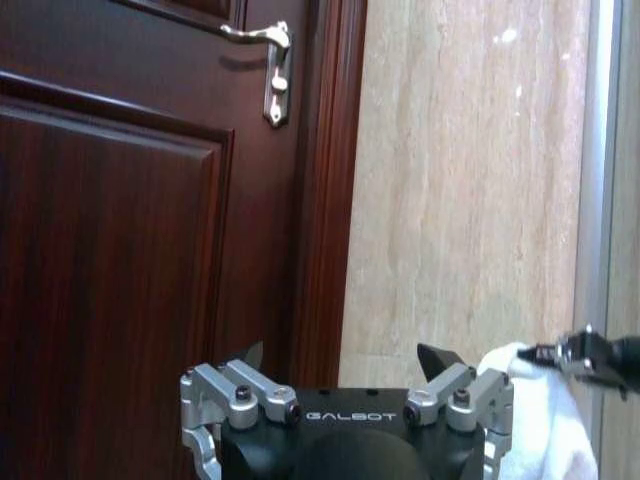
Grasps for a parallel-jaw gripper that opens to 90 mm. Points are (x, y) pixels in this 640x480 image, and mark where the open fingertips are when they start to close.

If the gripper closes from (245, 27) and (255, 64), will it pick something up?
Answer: Yes

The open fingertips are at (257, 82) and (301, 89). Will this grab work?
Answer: No

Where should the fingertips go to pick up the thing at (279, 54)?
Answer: [[258, 23], [259, 66]]

